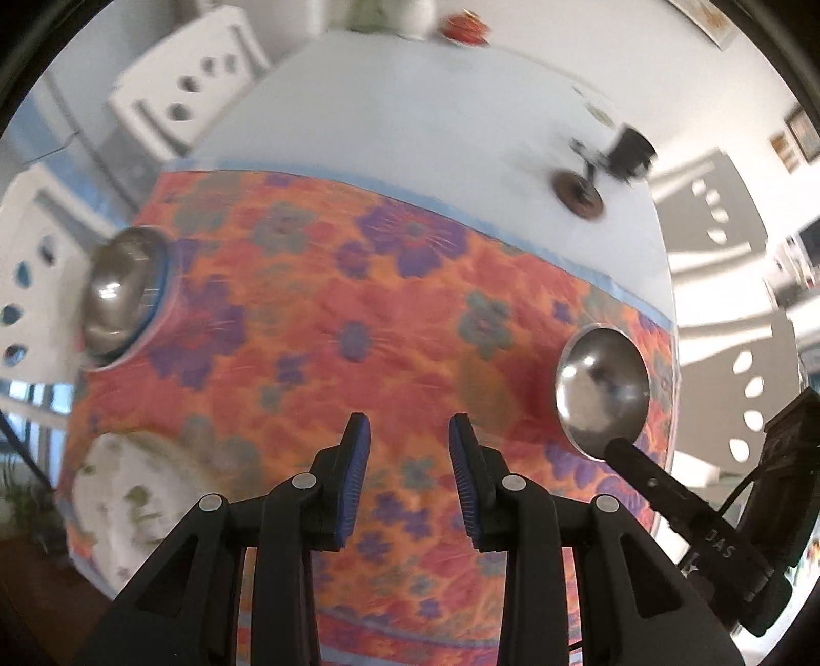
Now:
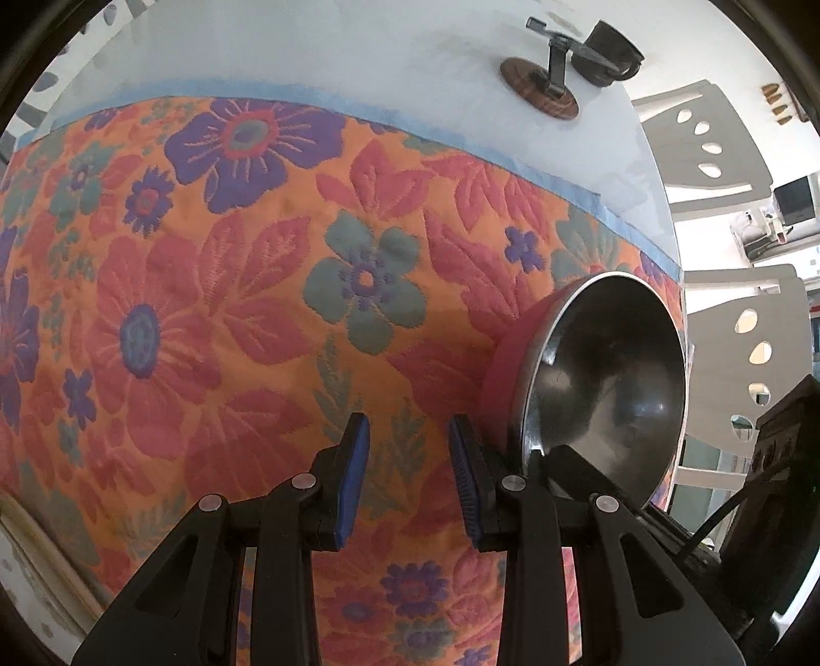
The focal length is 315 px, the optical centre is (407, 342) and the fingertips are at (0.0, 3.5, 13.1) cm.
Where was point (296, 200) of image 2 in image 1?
[448, 278]
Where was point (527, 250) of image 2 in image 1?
[563, 313]
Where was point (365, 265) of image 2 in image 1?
[485, 317]
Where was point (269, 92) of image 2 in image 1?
[419, 201]
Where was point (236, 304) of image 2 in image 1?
[419, 329]
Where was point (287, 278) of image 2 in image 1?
[446, 320]
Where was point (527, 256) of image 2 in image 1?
[563, 317]
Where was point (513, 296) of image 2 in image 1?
[555, 337]
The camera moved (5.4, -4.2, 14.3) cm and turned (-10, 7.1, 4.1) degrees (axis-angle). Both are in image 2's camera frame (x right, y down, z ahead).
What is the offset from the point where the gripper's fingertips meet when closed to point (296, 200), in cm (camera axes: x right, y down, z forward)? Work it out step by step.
Match in image 1: (448, 278)
Lens distortion: too large to triangulate
Estimated depth: about 14.1 cm
Right of the camera: about -5.6 cm
Down from the camera: about -7.2 cm
Offset = (right, down, depth) - fingertips = (-5.6, -7.2, 14.1) - (0.0, 3.5, 13.1) = (-5.6, -10.7, 1.0) cm
Is that point where the fingertips would close? no
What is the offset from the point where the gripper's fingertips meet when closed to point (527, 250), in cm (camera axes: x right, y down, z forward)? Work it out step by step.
Match in image 1: (563, 313)
Lens distortion: too large to triangulate
Estimated depth: about 17.1 cm
Right of the camera: about 7.1 cm
Down from the camera: about -5.5 cm
Offset = (right, down, depth) - fingertips = (7.1, -5.5, 17.1) - (0.0, 3.5, 13.1) = (7.1, -9.0, 4.0) cm
Is that point where the fingertips would close? no
